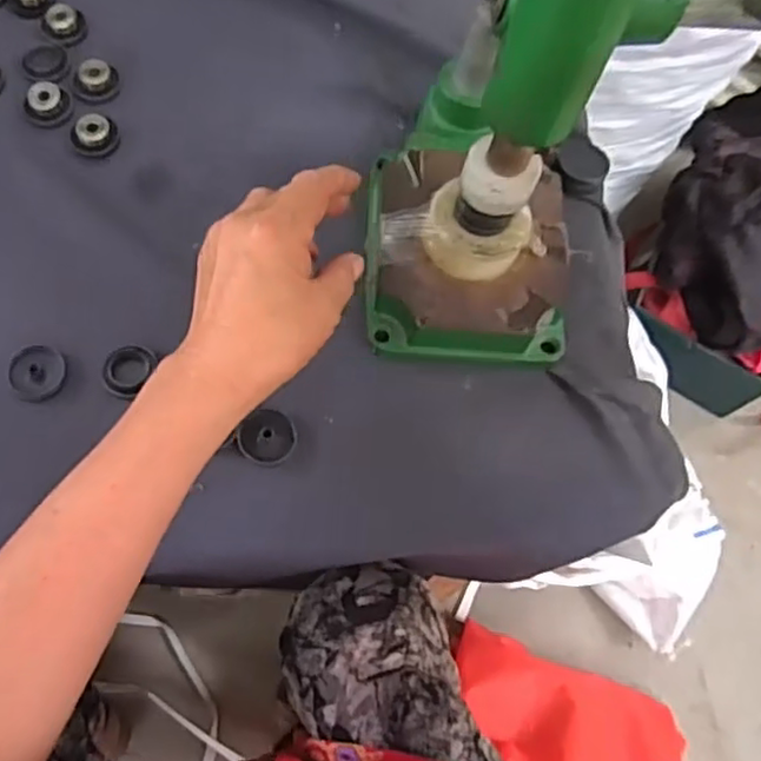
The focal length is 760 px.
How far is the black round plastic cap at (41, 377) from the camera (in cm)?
44.8
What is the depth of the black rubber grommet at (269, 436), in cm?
43.4
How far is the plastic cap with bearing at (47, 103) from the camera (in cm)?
50.8
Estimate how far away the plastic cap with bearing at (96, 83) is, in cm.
51.7
